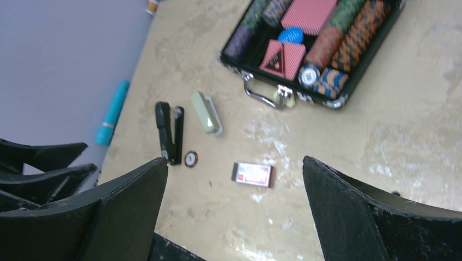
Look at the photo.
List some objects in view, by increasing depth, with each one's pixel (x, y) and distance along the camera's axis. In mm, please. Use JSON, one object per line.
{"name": "small black object", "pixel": [13, 156], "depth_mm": 370}
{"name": "poker chip", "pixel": [309, 74], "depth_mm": 412}
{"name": "red playing card deck", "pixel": [310, 16], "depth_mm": 447}
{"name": "red playing card deck", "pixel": [282, 60], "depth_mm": 452}
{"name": "poker chip", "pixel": [191, 158], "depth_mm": 538}
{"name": "small black object", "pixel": [172, 151], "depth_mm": 545}
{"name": "teal marker", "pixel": [104, 135], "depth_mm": 760}

